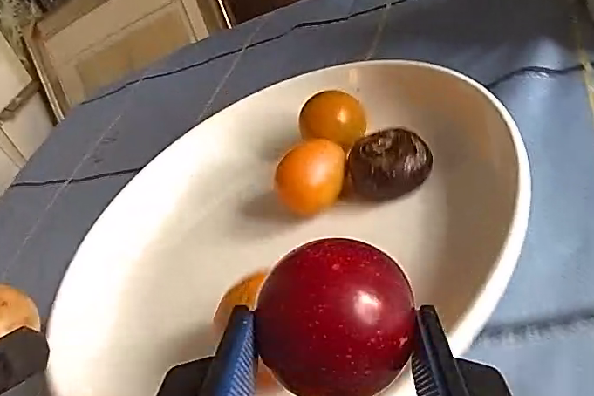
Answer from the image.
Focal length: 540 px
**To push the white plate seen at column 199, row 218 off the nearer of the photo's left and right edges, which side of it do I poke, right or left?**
right

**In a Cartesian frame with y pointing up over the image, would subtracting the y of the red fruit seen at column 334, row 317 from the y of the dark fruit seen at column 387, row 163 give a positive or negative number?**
positive

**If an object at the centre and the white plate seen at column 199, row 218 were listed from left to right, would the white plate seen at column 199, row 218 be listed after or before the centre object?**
before

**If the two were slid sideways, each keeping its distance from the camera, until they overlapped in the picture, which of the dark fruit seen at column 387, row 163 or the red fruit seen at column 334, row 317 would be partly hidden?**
the dark fruit

